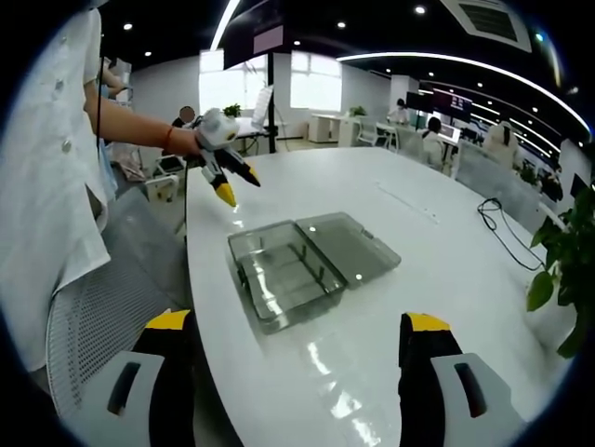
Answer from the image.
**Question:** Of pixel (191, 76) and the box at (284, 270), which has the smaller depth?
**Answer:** The box at (284, 270)

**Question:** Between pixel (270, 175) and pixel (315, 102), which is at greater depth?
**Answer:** Pixel (315, 102)

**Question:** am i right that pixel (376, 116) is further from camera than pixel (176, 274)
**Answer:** Yep

